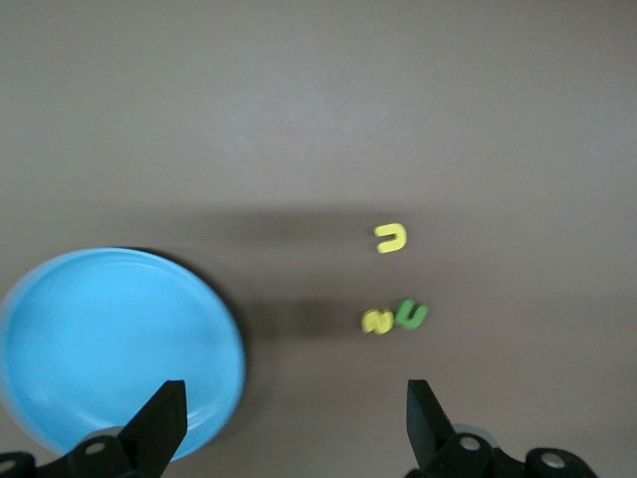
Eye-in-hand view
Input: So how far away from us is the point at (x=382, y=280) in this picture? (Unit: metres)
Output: 0.342 meters.
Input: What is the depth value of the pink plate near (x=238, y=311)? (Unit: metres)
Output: I don't see any pink plate in this image.
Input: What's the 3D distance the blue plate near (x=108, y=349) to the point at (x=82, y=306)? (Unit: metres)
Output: 0.044 meters.
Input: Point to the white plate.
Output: The camera can't see the white plate from here.
